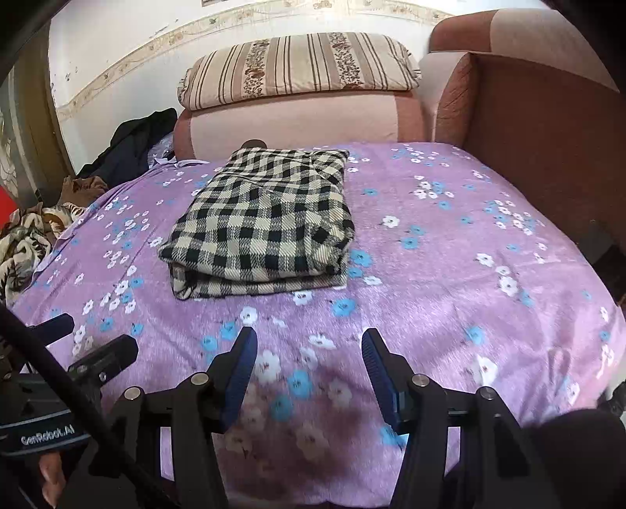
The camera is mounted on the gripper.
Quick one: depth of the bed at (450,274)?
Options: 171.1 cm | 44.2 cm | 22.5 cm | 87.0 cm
22.5 cm
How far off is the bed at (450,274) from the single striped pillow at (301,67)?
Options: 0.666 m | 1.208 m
0.666 m
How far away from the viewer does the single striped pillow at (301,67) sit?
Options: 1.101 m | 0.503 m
0.503 m
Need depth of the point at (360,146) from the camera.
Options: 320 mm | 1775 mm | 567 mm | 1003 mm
567 mm
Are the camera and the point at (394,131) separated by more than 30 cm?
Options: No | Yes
Yes
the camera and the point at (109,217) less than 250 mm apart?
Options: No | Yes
No
